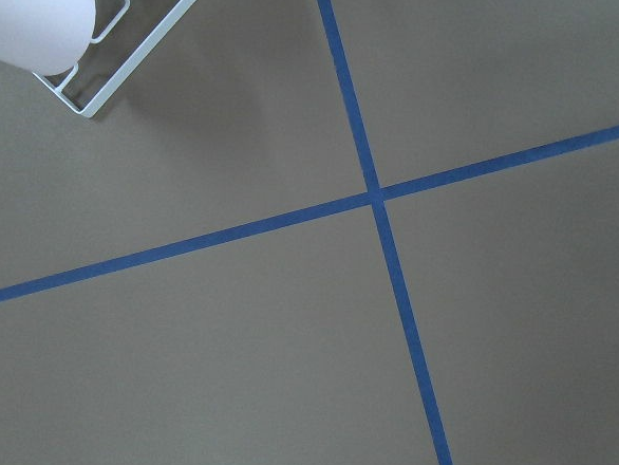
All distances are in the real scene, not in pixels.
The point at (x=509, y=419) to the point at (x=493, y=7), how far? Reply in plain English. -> Measured point to point, the point at (x=509, y=419) and the point at (x=493, y=7) are 0.308 m apart.
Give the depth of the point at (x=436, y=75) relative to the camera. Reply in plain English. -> The z-distance from the camera to the point at (x=436, y=75) is 0.370 m.
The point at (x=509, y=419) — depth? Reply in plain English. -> In this image, the depth of the point at (x=509, y=419) is roughly 0.363 m.
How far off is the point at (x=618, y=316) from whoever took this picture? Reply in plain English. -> From the lens, the point at (x=618, y=316) is about 0.356 m away.
